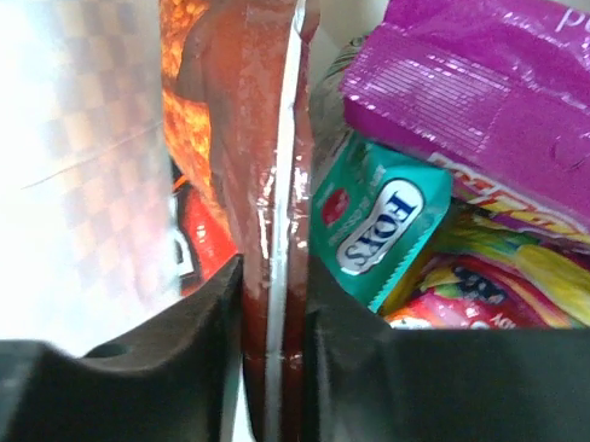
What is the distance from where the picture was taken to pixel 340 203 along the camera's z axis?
17.1 cm

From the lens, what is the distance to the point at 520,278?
0.676ft

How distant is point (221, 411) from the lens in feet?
0.27

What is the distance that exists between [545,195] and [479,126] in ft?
0.09

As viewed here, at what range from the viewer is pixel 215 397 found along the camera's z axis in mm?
75

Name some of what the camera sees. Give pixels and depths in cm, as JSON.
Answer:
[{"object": "orange-red snack packet", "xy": [260, 96], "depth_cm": 10.2}, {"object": "purple packet", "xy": [539, 96], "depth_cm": 12.8}]

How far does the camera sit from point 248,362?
4.19 inches

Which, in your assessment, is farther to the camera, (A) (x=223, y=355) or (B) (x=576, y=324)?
(B) (x=576, y=324)

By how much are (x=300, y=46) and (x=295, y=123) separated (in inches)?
0.67

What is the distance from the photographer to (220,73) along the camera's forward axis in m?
0.11

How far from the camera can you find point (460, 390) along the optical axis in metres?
0.03

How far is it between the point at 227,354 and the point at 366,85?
8.6 cm

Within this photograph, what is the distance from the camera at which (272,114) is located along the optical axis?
100 mm

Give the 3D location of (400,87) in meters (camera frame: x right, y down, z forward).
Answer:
(0.030, -0.038, 0.134)

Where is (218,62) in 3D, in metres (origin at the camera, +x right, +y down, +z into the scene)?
(-0.019, -0.039, 0.116)

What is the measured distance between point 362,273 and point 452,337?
5.15 inches

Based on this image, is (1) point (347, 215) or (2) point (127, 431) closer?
(2) point (127, 431)

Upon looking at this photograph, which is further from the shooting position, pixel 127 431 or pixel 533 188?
pixel 533 188
